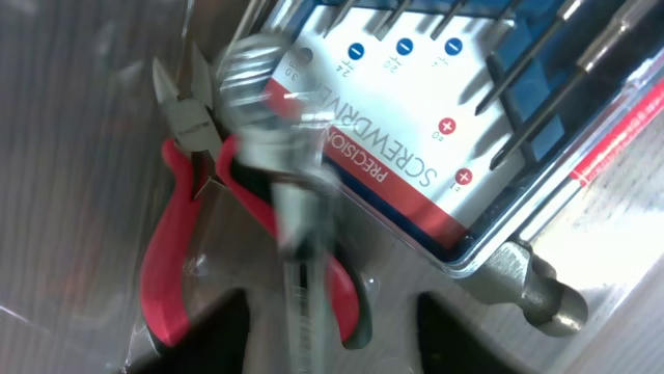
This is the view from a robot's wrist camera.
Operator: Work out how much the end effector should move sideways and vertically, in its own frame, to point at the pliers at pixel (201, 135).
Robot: 3.7 centimeters left, then 4.3 centimeters up
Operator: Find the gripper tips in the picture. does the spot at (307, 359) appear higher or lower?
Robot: lower
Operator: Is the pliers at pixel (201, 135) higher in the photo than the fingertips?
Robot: yes
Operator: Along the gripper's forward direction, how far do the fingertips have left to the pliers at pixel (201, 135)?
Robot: 2.2 centimeters
